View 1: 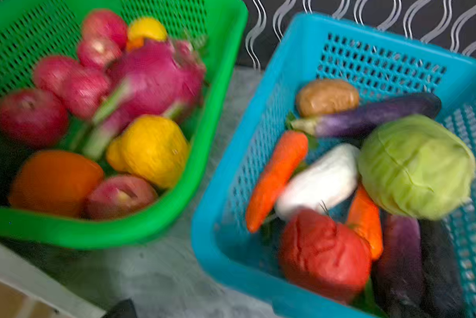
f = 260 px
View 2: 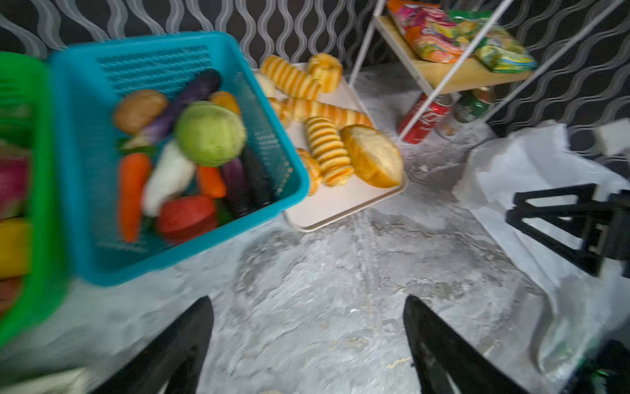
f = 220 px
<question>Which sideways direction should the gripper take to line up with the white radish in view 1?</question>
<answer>right</answer>
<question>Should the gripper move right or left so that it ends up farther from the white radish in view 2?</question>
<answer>right</answer>
